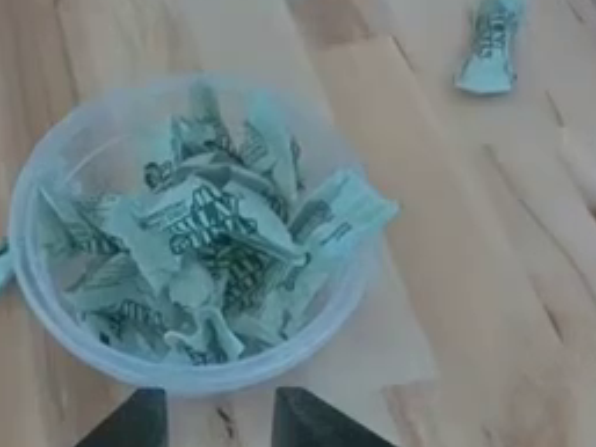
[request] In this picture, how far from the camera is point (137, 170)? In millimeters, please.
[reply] 245 mm
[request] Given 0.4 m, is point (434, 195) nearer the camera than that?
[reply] Yes
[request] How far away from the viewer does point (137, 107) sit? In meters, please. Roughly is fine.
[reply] 0.24 m
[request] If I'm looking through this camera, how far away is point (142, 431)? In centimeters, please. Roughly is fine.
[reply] 9 cm
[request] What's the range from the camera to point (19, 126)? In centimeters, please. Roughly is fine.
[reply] 29 cm
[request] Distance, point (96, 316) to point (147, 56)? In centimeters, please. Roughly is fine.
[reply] 14 cm
